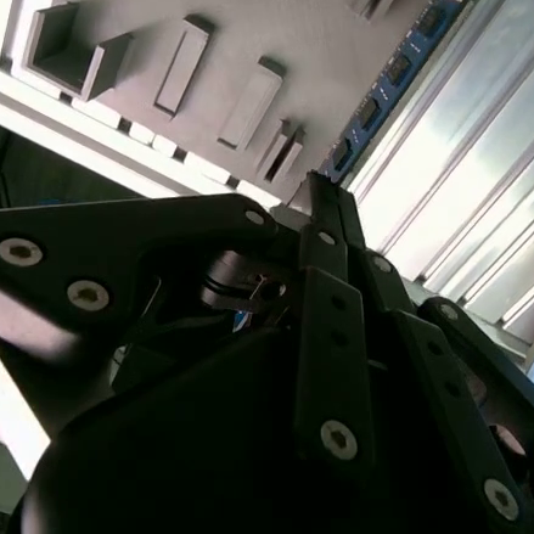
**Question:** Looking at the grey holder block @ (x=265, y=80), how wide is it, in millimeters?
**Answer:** 18 mm.

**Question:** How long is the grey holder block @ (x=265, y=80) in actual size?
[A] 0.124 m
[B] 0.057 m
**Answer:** [B] 0.057 m

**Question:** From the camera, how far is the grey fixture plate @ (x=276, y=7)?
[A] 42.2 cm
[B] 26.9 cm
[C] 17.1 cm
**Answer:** [B] 26.9 cm

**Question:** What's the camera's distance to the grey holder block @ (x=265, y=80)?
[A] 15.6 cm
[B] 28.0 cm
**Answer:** [B] 28.0 cm

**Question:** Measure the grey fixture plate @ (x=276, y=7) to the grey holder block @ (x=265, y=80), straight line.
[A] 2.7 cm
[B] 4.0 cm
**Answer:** [B] 4.0 cm

